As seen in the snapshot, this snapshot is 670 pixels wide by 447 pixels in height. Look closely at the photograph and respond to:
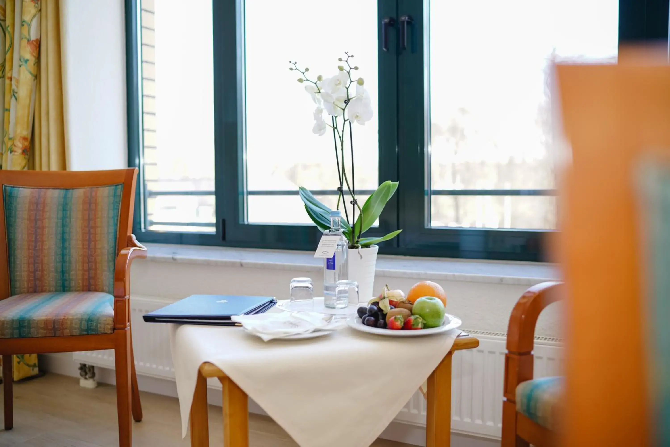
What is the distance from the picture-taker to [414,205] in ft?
7.14

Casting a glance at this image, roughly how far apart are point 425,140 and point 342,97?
0.74 metres

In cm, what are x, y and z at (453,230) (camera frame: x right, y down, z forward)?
(45, 3, 211)

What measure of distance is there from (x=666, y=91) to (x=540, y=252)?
160 cm

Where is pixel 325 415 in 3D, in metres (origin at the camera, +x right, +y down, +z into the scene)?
(-0.02, 0.37, 1.06)

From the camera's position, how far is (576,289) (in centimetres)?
42

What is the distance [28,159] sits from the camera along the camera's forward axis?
266 cm

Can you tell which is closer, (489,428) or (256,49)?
(489,428)

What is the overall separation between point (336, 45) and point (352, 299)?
4.23ft

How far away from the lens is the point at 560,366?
1.44 ft

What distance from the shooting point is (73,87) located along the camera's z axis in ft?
8.54

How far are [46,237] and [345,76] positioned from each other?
1.38 metres

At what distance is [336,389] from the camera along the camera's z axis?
3.53 ft

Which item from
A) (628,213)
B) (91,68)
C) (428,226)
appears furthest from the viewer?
(91,68)

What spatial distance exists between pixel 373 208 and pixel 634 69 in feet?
4.03

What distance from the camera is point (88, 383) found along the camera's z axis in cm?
259

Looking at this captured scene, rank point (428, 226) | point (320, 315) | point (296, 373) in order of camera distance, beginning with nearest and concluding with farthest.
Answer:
point (296, 373), point (320, 315), point (428, 226)

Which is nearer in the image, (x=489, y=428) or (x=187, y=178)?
(x=489, y=428)

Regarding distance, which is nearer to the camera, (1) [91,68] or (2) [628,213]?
(2) [628,213]

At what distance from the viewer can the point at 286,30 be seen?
2.49 meters

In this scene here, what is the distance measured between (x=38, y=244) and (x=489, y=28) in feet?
6.24

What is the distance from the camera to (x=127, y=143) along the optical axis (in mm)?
2893

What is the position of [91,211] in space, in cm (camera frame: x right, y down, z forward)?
(-94, -5, 213)
